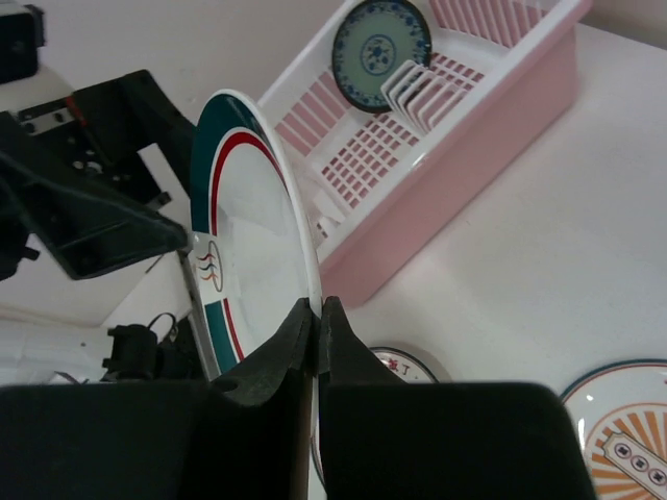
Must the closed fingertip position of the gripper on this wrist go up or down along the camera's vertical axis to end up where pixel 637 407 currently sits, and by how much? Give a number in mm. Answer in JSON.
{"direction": "down", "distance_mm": 108}

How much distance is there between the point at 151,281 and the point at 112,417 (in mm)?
924

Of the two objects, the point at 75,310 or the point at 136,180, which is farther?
the point at 75,310

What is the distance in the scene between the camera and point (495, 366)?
0.414 m

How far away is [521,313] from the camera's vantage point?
41.9cm

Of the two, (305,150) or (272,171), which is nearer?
(272,171)

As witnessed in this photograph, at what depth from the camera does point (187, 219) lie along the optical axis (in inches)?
32.82

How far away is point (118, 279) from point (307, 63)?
0.617m

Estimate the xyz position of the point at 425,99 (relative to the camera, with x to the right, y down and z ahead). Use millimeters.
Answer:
(123, -209, 558)

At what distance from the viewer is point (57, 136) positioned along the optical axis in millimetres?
257

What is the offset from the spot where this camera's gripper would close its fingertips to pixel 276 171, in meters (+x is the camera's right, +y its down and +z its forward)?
(-0.021, -0.055, 0.034)

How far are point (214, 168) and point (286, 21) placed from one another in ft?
1.863

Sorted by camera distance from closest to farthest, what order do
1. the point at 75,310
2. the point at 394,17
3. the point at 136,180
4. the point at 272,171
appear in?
1. the point at 272,171
2. the point at 136,180
3. the point at 394,17
4. the point at 75,310

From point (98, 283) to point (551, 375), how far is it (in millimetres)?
857

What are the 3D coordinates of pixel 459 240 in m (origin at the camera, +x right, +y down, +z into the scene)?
(0.147, -0.015, 0.491)

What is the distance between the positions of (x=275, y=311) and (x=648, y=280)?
1.131 ft

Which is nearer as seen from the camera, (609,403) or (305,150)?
(609,403)

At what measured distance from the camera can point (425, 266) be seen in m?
0.505

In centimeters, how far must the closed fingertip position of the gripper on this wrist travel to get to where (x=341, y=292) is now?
32.9

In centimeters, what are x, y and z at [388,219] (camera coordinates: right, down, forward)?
(5.4, -3.5, 42.4)

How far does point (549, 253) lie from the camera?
1.393 feet

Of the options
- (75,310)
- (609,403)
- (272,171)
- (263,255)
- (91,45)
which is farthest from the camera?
(75,310)

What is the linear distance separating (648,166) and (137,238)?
460 millimetres

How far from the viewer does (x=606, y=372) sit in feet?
1.148

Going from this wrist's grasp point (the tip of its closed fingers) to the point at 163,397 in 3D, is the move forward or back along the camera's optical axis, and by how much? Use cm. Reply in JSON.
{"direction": "back", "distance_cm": 11.6}

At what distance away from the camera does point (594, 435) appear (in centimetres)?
34.3

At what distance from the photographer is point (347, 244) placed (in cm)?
40.4
